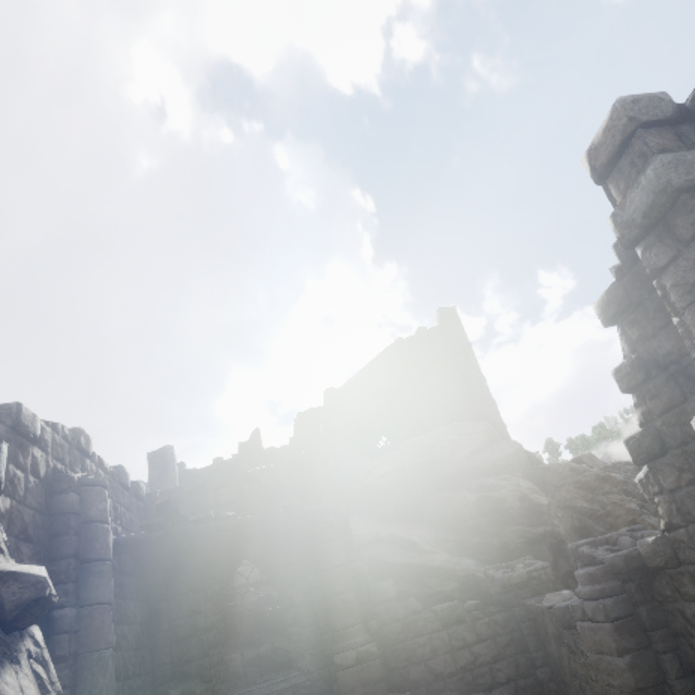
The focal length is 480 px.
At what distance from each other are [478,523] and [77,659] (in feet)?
46.4

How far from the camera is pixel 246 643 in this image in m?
12.9

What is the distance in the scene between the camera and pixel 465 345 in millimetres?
32138

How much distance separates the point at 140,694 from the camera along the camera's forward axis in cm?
912

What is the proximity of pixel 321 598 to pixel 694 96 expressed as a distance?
1149 cm

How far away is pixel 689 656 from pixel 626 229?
245 inches

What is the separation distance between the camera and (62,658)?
6.20 m

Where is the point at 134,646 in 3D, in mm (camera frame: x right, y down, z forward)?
(-4338, 6102, 9370)

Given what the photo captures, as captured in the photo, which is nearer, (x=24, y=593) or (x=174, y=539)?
(x=24, y=593)

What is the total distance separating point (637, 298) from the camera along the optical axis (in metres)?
6.82

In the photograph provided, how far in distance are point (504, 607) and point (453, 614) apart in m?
1.57

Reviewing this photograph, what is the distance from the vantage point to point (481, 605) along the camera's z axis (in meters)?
11.8

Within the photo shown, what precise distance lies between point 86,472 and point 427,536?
11.8 metres

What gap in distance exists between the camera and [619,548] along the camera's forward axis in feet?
27.0

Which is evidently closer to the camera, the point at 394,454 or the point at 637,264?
the point at 637,264

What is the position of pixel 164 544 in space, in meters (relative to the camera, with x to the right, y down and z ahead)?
(-3.52, 3.81, 8.96)

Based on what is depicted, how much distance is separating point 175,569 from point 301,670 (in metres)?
3.83

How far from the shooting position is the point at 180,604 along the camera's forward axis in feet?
36.6

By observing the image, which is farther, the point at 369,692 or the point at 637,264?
the point at 369,692

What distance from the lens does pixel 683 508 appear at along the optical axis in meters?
6.49

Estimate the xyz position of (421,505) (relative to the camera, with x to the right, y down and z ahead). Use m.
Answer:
(3.02, 6.54, 19.27)

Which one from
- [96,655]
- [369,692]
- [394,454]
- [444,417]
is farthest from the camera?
[444,417]

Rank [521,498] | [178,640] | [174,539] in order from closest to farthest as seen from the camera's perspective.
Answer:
[174,539]
[178,640]
[521,498]
